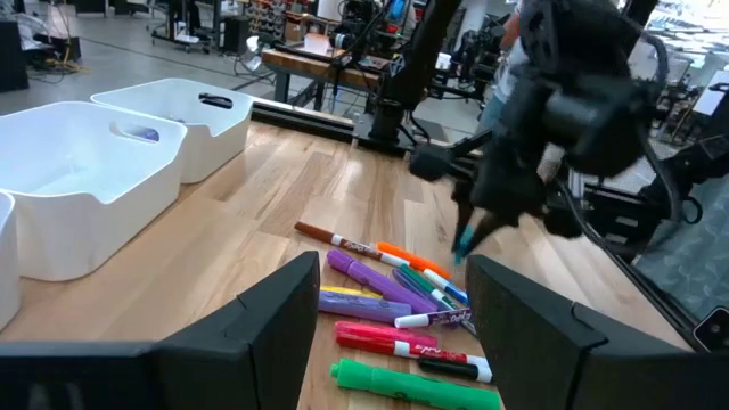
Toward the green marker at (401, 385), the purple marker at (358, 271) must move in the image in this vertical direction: down.
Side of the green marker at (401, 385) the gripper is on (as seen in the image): left
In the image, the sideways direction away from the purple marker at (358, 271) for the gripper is right.
